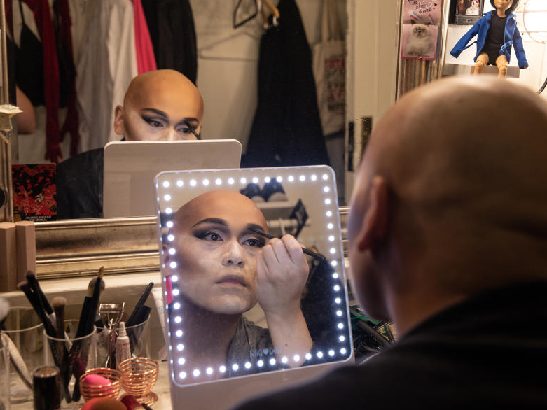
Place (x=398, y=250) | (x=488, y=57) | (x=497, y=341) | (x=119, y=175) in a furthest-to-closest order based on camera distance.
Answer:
(x=488, y=57)
(x=119, y=175)
(x=398, y=250)
(x=497, y=341)

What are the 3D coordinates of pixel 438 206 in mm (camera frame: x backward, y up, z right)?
(-424, -1, 131)

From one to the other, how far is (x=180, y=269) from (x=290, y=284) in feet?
0.58

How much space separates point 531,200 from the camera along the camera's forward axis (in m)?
0.41

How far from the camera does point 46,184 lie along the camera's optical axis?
1.14 meters

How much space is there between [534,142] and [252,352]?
55 cm

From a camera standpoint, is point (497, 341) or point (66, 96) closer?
point (497, 341)

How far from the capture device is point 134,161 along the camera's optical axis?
1105mm

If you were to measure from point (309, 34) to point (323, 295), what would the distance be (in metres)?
0.66

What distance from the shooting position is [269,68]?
1.24m

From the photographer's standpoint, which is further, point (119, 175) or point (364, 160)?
point (119, 175)

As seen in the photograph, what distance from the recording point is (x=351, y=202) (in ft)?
1.71

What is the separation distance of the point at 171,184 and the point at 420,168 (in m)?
0.51

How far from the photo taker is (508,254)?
0.41 meters

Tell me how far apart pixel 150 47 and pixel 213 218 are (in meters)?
0.50

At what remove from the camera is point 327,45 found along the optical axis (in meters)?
1.28

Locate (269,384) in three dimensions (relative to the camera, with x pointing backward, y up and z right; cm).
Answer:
(-82, -27, -1)

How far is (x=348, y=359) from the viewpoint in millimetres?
879

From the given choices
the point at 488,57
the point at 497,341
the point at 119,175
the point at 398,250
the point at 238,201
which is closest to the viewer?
the point at 497,341

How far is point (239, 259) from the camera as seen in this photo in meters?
0.87

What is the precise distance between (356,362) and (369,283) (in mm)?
469

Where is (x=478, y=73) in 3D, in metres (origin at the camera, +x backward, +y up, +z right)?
(-1.39, 0.34, 0.53)

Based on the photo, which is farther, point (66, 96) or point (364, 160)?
point (66, 96)
